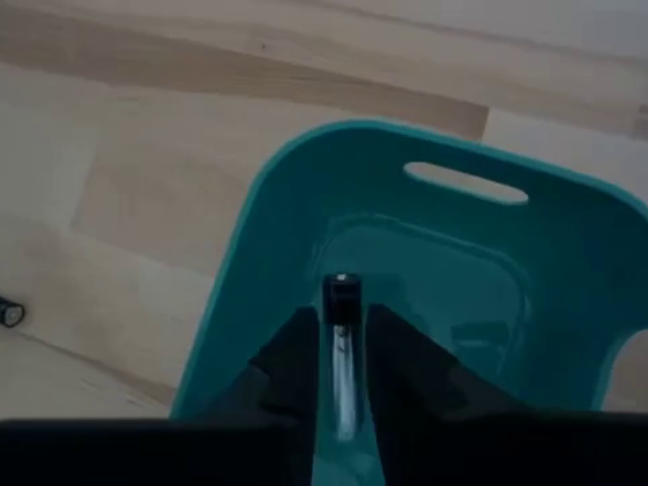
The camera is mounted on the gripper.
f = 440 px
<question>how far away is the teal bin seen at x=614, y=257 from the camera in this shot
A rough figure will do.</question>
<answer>About 11 cm</answer>
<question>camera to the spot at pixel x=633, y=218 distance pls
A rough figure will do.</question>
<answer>About 10 cm</answer>
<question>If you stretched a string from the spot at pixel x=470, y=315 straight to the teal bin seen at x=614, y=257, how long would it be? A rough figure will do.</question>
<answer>About 5 cm</answer>
